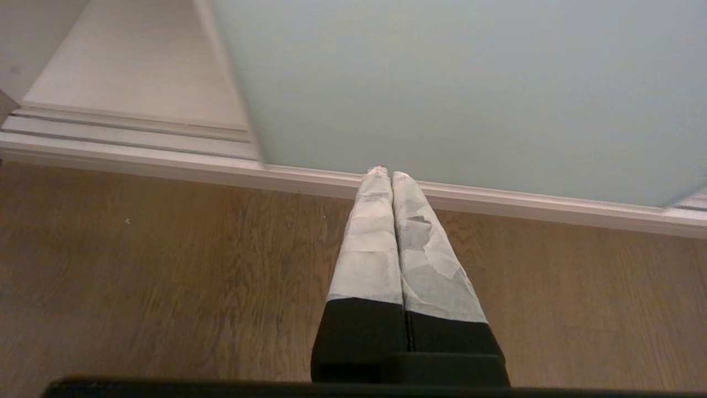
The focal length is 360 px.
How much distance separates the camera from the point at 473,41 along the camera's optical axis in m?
0.429

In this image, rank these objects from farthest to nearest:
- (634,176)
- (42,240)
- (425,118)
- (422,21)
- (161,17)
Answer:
(161,17), (42,240), (634,176), (425,118), (422,21)

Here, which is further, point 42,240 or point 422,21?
point 42,240

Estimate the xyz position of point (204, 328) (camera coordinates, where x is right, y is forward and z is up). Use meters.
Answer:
(-0.277, 0.650, -0.234)

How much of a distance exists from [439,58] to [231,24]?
261 mm

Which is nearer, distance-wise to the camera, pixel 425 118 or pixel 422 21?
pixel 422 21

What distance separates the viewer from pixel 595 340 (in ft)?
2.204

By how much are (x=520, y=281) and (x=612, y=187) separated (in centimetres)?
24.4

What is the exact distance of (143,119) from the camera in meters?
0.750

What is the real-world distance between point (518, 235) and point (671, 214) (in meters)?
0.306

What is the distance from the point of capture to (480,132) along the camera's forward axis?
562mm

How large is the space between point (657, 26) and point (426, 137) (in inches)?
12.05

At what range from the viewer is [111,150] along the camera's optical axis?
72.3cm

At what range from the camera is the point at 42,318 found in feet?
2.111

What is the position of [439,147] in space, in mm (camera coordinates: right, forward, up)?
(144, 609, 90)

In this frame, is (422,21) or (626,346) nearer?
(422,21)

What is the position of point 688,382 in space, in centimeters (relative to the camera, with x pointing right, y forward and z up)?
(60.9, 64.9, -33.2)

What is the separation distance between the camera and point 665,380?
2.125 feet

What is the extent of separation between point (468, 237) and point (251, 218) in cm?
45.6

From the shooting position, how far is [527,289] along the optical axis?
2.321ft

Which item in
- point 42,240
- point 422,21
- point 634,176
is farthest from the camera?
point 42,240

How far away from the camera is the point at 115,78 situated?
78.7 cm

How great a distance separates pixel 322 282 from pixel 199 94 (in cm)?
48.8
